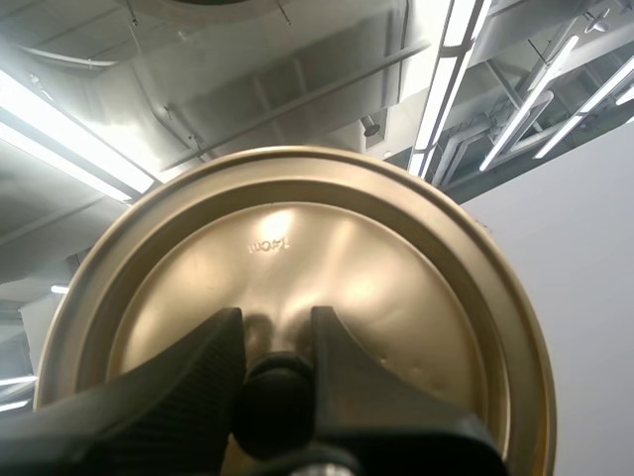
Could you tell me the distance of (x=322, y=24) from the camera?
5.510ft

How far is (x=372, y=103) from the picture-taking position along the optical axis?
237.5 centimetres

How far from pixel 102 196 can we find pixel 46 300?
1.358 m

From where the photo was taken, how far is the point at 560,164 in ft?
1.535

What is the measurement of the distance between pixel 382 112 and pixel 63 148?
81.23 inches

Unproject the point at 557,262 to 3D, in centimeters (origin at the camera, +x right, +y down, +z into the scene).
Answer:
(27.0, 3.0, 44.3)

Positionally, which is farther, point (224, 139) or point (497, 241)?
point (224, 139)

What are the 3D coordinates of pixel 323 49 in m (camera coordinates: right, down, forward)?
(-0.002, -0.888, 1.815)

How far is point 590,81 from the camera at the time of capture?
3374 mm

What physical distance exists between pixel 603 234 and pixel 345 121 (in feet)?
7.047

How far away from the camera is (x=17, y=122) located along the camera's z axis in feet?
4.196

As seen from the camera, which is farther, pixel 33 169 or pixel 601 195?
pixel 33 169

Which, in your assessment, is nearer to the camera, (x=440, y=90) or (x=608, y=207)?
(x=608, y=207)

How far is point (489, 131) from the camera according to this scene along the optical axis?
11.948 ft

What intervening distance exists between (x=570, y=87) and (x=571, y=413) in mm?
4071

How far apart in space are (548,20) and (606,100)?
5.496ft

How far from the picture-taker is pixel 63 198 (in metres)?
2.042

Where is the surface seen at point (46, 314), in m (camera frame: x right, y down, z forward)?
(-2.099, 0.590, 2.880)

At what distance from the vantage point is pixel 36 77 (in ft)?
5.016

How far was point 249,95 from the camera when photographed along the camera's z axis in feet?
6.294

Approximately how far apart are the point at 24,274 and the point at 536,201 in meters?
3.118

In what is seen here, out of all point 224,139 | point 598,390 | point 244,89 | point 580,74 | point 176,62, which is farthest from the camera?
point 580,74

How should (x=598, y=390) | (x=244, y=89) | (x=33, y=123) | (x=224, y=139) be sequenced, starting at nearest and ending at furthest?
(x=598, y=390), (x=33, y=123), (x=244, y=89), (x=224, y=139)
